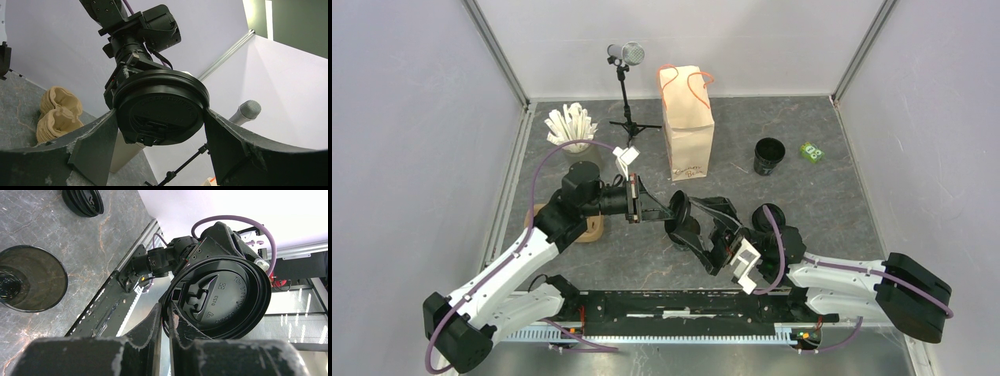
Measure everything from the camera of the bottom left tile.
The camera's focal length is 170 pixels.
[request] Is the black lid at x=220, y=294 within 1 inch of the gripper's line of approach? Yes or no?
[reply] no
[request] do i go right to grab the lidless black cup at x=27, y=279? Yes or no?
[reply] no
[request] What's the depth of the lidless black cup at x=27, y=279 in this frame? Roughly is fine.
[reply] 11 inches
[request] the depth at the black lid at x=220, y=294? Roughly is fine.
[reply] 6 inches
